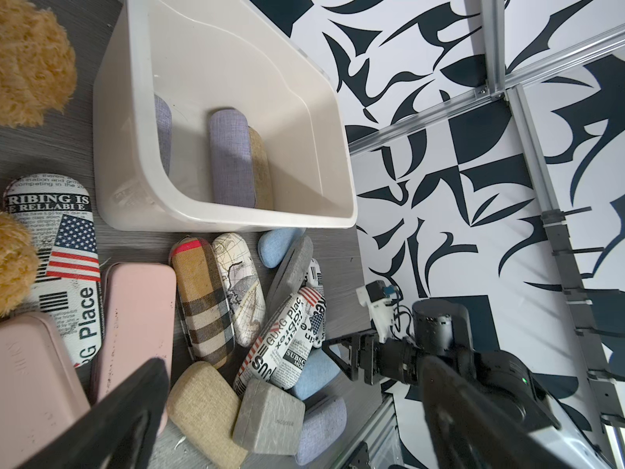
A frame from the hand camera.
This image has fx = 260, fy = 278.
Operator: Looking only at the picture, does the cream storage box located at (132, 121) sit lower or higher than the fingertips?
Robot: Higher.
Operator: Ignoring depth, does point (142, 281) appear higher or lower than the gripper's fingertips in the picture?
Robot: Higher.
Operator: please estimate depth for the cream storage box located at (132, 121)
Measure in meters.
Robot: 0.169m.
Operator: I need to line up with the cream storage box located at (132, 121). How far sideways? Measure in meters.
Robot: Left: 0.100m.
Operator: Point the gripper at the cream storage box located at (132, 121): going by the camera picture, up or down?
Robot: Up.
